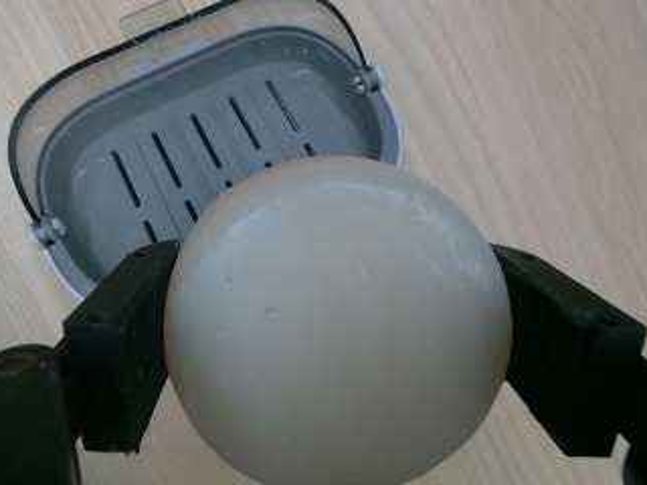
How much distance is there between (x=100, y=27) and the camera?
0.182 metres

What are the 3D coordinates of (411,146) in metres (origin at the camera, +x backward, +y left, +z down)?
(-0.218, -0.042, -0.047)

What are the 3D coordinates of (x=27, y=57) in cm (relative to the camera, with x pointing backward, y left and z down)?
(-17.5, 12.5, -7.8)

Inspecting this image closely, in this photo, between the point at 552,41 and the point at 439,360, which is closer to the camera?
the point at 439,360

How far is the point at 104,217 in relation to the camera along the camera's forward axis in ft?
0.532

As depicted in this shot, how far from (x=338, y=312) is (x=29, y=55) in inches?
7.33

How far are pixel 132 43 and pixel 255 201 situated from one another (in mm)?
154

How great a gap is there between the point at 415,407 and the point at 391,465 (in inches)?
0.47

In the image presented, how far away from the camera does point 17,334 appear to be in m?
0.178

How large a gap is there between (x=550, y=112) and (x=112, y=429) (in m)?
0.246

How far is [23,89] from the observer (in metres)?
0.175

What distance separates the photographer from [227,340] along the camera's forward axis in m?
0.074

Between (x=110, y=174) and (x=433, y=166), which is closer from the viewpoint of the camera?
(x=110, y=174)

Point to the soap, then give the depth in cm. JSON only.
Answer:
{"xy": [336, 316], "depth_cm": 7.4}

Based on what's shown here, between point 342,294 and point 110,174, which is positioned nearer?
point 342,294

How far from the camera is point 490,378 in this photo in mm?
82

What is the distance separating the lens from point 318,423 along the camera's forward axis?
7.7 cm

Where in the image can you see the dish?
[77,152]

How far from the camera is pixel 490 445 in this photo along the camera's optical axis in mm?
232
